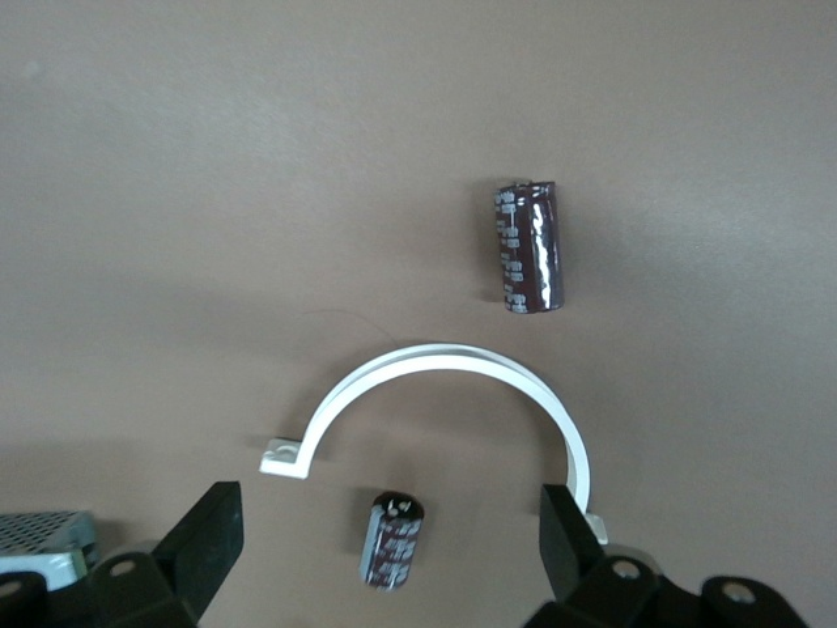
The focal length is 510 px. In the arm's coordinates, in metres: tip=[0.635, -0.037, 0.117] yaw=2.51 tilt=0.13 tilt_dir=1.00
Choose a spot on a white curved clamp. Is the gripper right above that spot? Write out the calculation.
White curved clamp: at (445, 366)
Where the gripper would land: (402, 382)
Error right in the image ≈ 0.023 m
Error up in the image ≈ 0.016 m
Image right, in the arm's axes = (cos(yaw), sin(yaw)) = (cos(2.51), sin(2.51)) = (-0.807, 0.590)
Image up, in the arm's axes = (-sin(yaw), cos(yaw)) = (-0.590, -0.807)
Move = error right · image right + error up · image up = 0.023 · (-0.807, 0.590) + 0.016 · (-0.590, -0.807) = (-0.028, 0.001) m
Target = tip + move = (0.635, -0.037) + (-0.028, 0.001) = (0.607, -0.036) m
Length of the move = √((-0.028)² + 0.001²) = 0.028 m
Lined up (within 0.02 m)? 0.028 ≥ 0.02, so no
